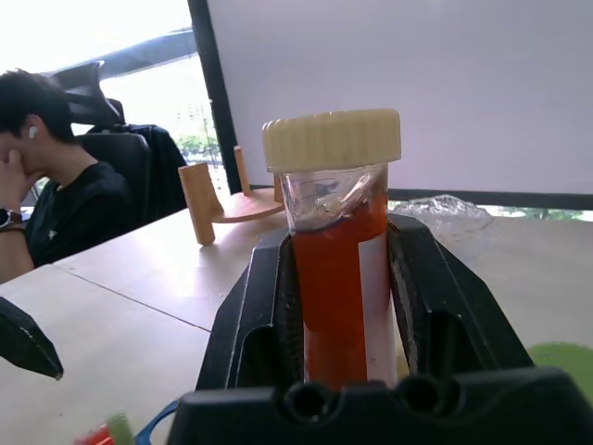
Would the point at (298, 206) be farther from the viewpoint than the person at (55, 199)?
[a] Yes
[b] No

b

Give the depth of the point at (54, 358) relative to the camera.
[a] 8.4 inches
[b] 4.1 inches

a

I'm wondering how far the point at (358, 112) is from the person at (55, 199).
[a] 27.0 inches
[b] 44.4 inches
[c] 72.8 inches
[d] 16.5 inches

b

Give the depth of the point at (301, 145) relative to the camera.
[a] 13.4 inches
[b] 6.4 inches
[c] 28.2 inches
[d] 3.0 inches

d

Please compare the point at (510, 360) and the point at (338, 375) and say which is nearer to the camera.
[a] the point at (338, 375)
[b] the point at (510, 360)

b

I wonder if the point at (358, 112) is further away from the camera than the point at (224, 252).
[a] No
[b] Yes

a

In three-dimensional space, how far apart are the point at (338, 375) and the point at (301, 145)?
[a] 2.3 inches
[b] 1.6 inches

a

